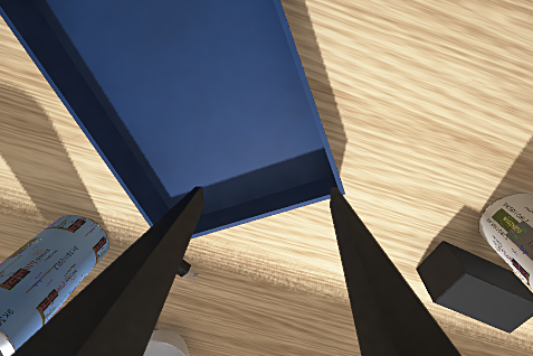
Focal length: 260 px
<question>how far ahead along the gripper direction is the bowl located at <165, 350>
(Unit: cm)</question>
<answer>11.9 cm.</answer>
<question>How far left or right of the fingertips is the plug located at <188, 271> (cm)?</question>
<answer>10.6 cm left.</answer>
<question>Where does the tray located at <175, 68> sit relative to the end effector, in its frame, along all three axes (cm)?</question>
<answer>8.6 cm left, 5.4 cm up, 11.4 cm forward.</answer>
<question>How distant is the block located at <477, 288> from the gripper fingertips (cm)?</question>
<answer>25.9 cm.</answer>
